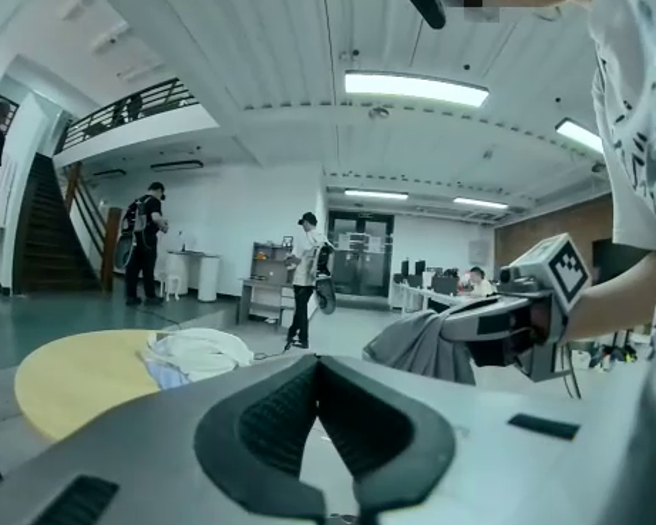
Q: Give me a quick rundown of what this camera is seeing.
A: It's a wide-angle view of a large white indoor space with strip lights, a staircase on the left and a few people in the background. Up close there are dark gripper jaws, and on the right an arm with a marker-tagged device by some grey cloth. A round yellow surface on the left has a pile of white and pale blue fabric on it.
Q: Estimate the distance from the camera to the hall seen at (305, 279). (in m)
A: 2.52 meters
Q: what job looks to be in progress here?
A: Probably handling cloth or clothes
